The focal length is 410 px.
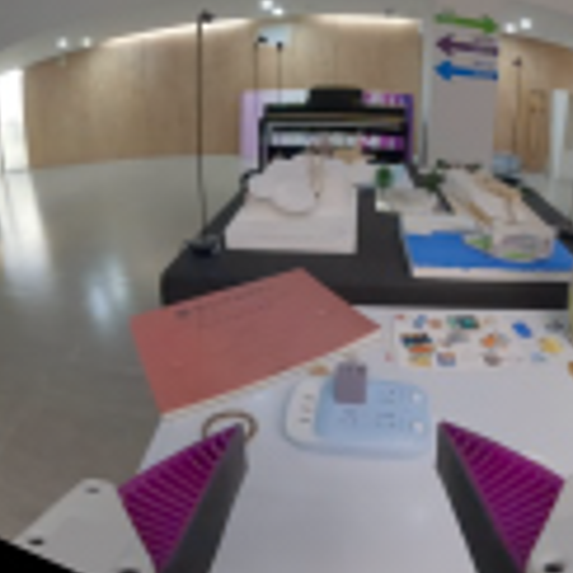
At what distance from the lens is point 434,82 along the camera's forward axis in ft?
10.21

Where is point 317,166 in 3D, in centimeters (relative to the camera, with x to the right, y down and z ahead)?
(8.5, -35.4, 117.9)

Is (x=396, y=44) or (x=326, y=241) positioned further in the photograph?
(x=396, y=44)

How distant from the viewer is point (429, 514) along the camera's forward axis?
0.38 meters

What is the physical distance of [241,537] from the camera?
0.37 m

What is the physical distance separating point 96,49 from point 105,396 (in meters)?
5.92

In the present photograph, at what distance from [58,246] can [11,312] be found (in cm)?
111.4

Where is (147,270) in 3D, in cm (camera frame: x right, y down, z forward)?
(-99.8, -11.2, 283.0)

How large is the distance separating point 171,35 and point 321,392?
6155 millimetres

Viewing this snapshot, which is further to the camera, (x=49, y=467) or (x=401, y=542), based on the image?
(x=49, y=467)

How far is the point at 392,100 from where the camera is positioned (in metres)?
5.09

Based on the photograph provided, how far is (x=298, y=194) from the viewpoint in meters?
1.09

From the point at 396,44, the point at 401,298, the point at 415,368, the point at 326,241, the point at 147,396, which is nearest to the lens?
the point at 415,368

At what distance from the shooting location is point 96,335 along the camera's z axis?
2126 mm

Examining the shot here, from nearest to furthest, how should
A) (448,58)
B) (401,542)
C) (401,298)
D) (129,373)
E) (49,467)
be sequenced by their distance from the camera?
(401,542), (401,298), (49,467), (129,373), (448,58)

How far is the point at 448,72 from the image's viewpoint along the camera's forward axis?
304.1 centimetres

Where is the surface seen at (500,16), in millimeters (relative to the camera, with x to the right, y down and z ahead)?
(1790, -2397, 2659)

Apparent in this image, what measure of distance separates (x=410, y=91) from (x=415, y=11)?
4.385 feet

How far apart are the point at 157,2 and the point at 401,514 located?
4.41 metres

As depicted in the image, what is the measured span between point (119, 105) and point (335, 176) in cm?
570.9

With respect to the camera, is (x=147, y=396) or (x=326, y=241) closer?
(x=326, y=241)

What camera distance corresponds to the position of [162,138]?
5792 mm

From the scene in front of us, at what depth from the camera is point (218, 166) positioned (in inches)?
211.26
